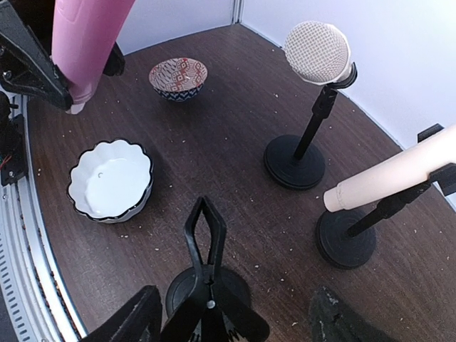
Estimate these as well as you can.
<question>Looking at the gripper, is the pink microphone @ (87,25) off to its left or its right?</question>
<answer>left</answer>
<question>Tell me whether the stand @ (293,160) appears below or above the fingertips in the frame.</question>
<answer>Above</answer>
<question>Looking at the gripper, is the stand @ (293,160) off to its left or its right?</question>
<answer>right</answer>
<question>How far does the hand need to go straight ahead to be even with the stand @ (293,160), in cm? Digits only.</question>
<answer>31</answer>
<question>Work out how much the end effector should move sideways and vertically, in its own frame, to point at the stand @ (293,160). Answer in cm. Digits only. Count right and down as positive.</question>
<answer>10, 6</answer>
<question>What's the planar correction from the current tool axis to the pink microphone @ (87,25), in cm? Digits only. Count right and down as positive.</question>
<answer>-6, -11</answer>
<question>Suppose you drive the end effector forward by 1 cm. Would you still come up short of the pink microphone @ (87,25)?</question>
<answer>Yes</answer>
